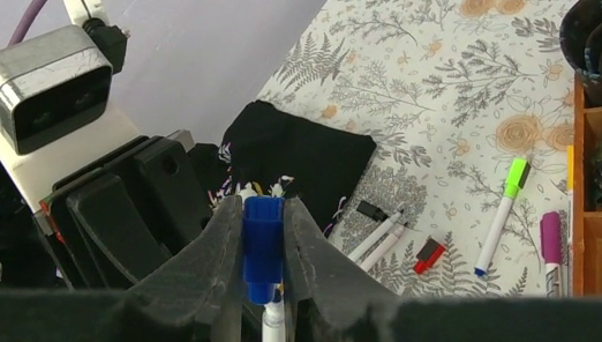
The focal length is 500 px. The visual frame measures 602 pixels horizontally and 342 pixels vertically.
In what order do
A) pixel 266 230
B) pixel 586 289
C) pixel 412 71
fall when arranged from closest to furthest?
1. pixel 266 230
2. pixel 586 289
3. pixel 412 71

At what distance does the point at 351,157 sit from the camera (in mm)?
551

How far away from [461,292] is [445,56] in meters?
0.263

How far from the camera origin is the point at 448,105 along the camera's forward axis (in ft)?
1.743

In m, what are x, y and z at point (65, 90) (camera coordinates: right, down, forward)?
(-0.089, -0.030, 0.181)

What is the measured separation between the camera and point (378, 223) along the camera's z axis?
0.517 meters

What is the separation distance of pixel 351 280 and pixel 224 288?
2.2 cm

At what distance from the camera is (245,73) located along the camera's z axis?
78.0 cm

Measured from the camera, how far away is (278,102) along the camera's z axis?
70.5 centimetres

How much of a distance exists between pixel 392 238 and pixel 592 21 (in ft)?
0.815

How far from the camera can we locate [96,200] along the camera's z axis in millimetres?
195

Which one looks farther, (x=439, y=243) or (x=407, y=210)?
(x=407, y=210)

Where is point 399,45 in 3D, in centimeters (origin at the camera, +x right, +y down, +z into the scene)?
(11.9, -15.3, 61.2)

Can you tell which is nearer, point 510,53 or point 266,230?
point 266,230

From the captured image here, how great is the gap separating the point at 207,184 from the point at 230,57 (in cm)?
21.9

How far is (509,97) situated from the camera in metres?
0.493

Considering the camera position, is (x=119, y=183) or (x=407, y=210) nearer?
(x=119, y=183)

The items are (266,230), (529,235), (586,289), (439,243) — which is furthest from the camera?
(439,243)

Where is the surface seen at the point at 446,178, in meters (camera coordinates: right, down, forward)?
(0.140, 0.007, 0.494)

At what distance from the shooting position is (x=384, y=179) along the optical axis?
538 millimetres

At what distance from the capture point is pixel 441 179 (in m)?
0.498

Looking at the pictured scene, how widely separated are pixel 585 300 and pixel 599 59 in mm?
438

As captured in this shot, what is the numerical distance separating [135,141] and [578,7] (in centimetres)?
36.1
